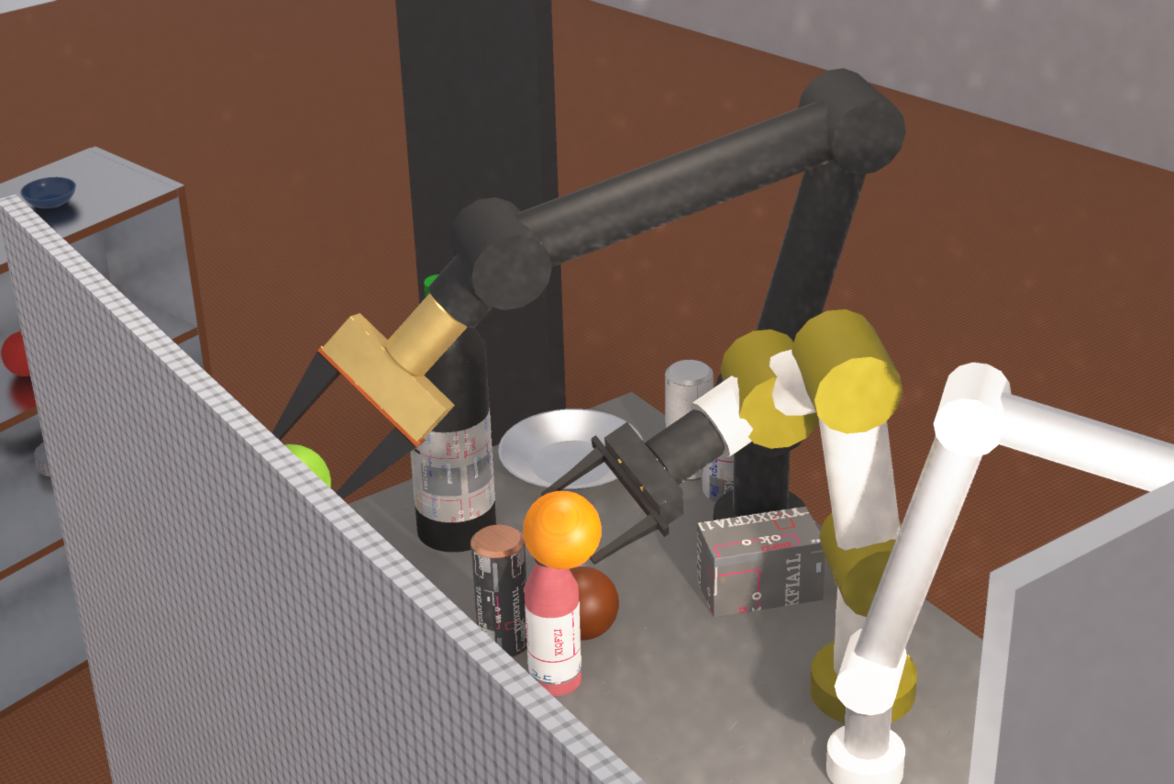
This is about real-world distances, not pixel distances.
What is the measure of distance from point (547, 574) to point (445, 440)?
0.838 ft

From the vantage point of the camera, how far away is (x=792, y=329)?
201.1 cm

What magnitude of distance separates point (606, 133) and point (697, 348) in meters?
1.157

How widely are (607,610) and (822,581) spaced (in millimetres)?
235

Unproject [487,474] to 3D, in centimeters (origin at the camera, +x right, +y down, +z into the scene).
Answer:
(-10.7, 8.8, 213.3)

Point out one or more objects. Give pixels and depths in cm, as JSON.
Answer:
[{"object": "box", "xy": [759, 561], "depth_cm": 202.4}]

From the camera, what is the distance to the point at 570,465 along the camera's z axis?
2.289 metres

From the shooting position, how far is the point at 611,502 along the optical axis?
2.231 metres

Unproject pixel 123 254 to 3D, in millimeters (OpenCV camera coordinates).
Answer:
(-806, -238, 3444)

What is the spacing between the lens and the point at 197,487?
1620mm

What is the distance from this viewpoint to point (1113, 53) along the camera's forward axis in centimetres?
499.1

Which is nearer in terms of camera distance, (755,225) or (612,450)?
(612,450)

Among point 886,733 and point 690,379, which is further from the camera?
point 690,379

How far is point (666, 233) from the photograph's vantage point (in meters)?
4.796

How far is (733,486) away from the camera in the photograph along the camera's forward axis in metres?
2.141

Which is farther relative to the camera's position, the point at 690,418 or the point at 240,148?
the point at 240,148

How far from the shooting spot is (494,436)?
3.969 meters

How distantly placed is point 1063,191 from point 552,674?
131.12 inches
